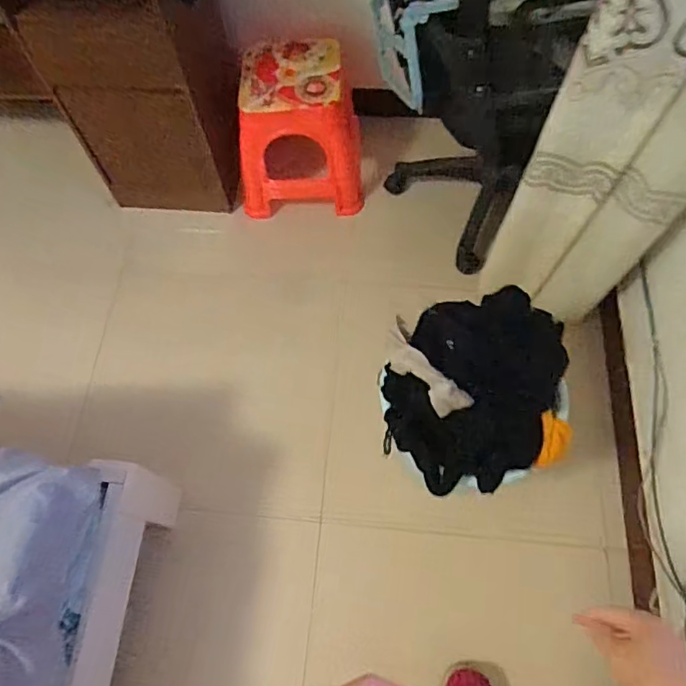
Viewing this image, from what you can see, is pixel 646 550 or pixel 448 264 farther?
pixel 448 264

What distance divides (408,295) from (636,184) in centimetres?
59.7

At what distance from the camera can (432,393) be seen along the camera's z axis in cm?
88.5

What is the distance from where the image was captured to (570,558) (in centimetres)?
114.2

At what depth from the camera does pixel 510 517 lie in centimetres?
120.7

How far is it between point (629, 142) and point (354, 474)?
0.820m

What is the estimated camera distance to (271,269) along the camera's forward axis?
1.567 m

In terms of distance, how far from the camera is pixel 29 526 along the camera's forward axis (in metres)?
0.766

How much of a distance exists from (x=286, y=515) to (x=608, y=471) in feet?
2.315

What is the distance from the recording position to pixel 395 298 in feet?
4.597

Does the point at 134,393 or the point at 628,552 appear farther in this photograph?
the point at 134,393

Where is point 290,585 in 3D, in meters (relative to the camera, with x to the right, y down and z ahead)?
(-0.111, 0.508, 1.170)

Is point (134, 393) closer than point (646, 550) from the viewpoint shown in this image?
No

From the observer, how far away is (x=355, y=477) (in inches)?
48.71

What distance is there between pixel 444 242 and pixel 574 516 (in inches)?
27.24

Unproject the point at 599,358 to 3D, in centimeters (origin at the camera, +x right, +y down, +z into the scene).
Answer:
(57.0, 3.4, 124.4)

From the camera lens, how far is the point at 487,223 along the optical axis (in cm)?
130.8

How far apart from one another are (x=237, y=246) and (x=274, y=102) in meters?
0.468

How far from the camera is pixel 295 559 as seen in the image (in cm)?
119.2

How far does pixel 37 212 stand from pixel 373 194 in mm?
1032

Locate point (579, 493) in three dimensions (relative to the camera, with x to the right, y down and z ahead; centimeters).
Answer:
(50.6, 32.3, 119.7)

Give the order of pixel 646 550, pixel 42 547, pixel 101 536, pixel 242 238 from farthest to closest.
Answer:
pixel 242 238, pixel 646 550, pixel 101 536, pixel 42 547

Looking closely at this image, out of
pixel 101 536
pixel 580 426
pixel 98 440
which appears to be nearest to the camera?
pixel 101 536
